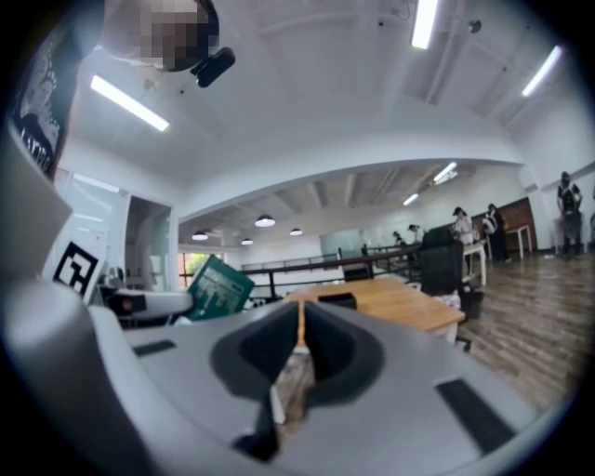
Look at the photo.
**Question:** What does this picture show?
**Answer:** It shows a wide fisheye view from a gripper in a bright indoor workspace with tables and people in the background.

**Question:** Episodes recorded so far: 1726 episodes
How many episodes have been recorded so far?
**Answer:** 1726 episodes have been recorded so far.

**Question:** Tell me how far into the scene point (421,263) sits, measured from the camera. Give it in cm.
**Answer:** 119

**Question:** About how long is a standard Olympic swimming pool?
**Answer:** 50 metres

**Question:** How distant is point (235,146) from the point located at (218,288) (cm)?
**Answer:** 296

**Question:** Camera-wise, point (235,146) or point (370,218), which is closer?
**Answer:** point (235,146)

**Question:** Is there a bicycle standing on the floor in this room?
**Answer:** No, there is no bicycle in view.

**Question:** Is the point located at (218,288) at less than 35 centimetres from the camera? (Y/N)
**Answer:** Y.

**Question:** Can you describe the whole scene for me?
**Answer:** A gripper's grey body and dark fingers fill the bottom of a fisheye view of a large, white-walled room. Beyond it are a light wooden table, a green board-like object and a dark railing, with several people standing along the right side on a wood-look floor. Long strip lights and round hanging lamps are lit overhead.

